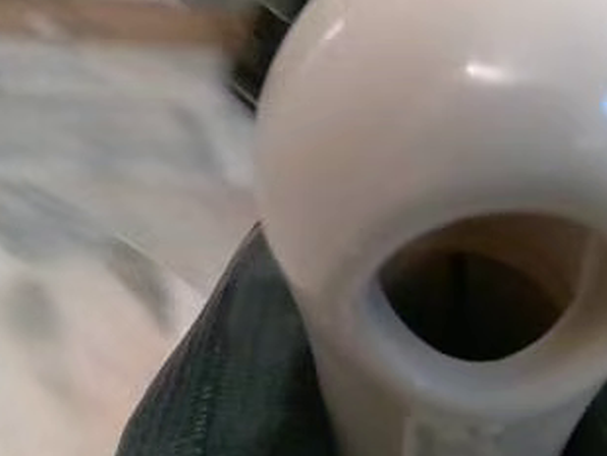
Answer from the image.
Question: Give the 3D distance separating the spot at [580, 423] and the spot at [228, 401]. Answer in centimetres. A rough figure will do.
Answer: Around 3 cm.

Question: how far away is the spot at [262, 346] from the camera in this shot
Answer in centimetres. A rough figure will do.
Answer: Around 6 cm.

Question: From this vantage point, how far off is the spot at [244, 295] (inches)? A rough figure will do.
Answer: Around 3 in.

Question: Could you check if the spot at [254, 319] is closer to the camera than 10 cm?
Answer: Yes.

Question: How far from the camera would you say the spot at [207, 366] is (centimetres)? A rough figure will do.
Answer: Around 6 cm.

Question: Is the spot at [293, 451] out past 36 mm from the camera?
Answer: Yes.

